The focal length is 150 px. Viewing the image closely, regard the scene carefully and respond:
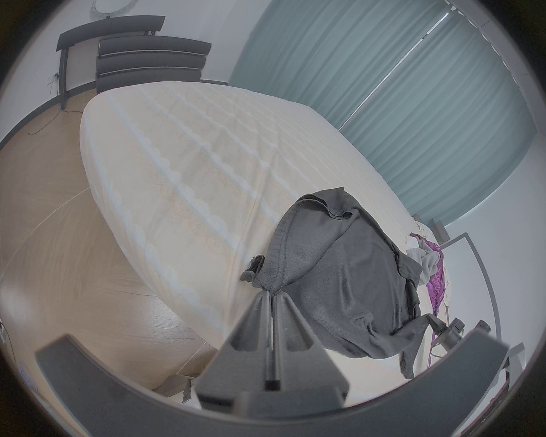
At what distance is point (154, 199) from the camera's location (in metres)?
0.138

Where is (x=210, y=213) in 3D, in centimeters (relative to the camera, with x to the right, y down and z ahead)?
(-7.3, -0.6, 16.7)

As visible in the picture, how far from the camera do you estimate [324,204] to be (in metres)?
0.260

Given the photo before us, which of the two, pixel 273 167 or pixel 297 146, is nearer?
pixel 273 167

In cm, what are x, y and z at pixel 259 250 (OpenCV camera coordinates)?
(-1.5, 3.8, 17.4)

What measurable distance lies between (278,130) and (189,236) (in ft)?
1.249

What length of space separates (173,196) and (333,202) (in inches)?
11.00

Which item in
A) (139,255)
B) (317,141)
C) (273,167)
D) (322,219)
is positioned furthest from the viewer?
(317,141)

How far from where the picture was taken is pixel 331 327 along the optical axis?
146 millimetres

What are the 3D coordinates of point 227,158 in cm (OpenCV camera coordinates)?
(-7.4, -9.7, 22.4)

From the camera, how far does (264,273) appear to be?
122 millimetres

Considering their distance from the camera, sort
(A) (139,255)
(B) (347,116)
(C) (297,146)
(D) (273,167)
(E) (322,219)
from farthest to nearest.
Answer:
1. (B) (347,116)
2. (C) (297,146)
3. (D) (273,167)
4. (E) (322,219)
5. (A) (139,255)

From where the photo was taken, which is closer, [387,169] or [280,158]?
[280,158]

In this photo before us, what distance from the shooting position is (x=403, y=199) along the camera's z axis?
1.299 meters

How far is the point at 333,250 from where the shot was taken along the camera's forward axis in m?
0.236

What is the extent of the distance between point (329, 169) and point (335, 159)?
144mm

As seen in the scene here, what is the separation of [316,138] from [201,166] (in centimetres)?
51.5

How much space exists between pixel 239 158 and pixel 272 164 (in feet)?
0.223

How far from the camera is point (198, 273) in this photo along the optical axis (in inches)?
5.15

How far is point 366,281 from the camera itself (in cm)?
24.3

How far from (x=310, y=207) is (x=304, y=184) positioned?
79mm

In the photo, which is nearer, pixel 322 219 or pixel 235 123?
pixel 322 219

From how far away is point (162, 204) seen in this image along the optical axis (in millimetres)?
141
